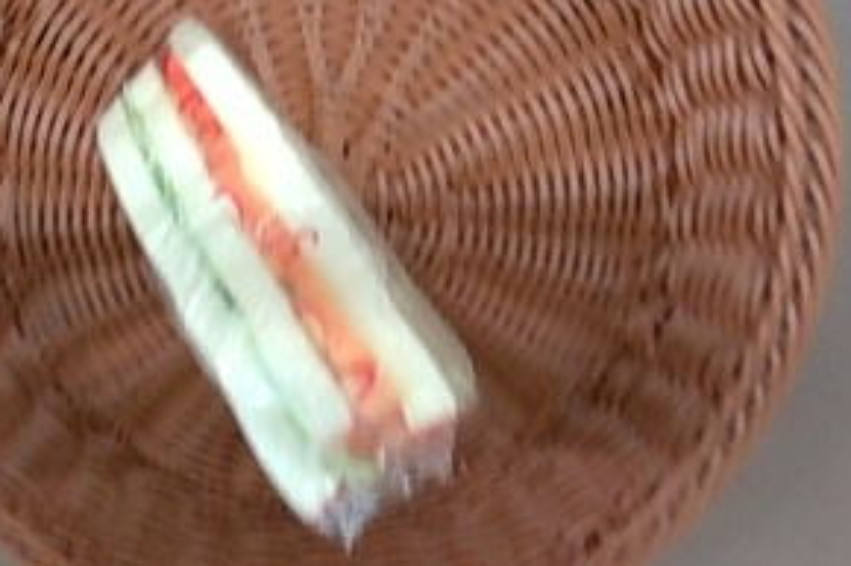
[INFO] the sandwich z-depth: 0.29 m.
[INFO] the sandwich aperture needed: 0.06 m.
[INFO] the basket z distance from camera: 0.36 m.
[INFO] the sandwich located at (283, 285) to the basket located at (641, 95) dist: 0.14 m.
